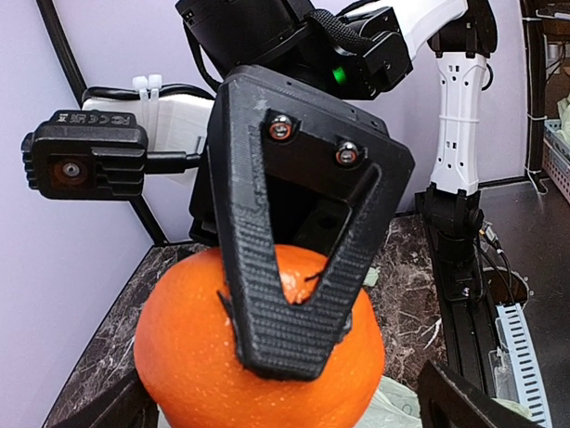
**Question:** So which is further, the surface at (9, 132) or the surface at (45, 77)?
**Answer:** the surface at (45, 77)

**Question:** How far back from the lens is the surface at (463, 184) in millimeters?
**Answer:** approximately 383 mm

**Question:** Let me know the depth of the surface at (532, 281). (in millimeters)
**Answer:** approximately 390 mm

